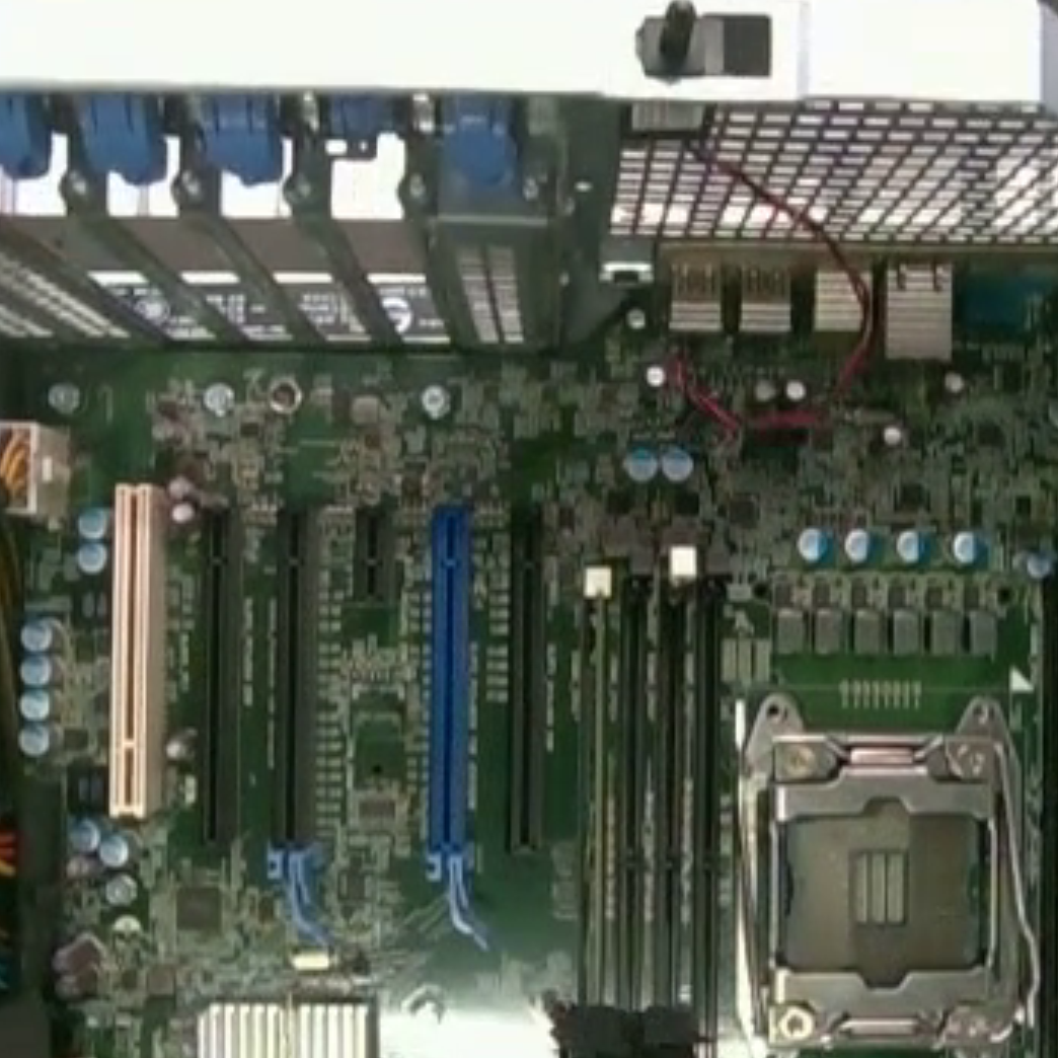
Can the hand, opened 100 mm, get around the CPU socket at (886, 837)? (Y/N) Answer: Y
